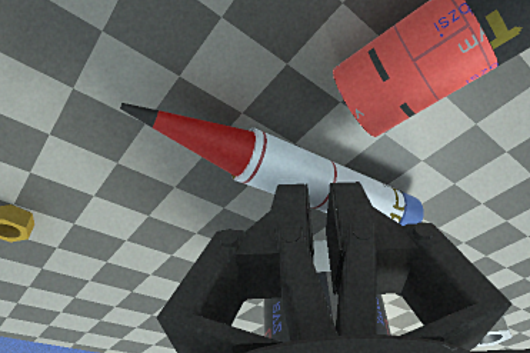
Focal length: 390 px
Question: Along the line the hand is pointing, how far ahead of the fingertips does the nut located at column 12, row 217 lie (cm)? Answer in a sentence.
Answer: Along where the gripper points, the separation between its tips and the nut located at column 12, row 217 is 1.2 cm.

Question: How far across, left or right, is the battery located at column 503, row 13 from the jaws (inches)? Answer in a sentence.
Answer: Compared with the fingertips, the battery located at column 503, row 13 sits off to the side by 1.3 in to the right.

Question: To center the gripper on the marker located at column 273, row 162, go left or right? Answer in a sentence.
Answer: To bring the tool in line with the marker located at column 273, row 162, nudge it left.

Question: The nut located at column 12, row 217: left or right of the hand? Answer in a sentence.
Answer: Aligning the TCP with the nut located at column 12, row 217 requires a shift to the left.

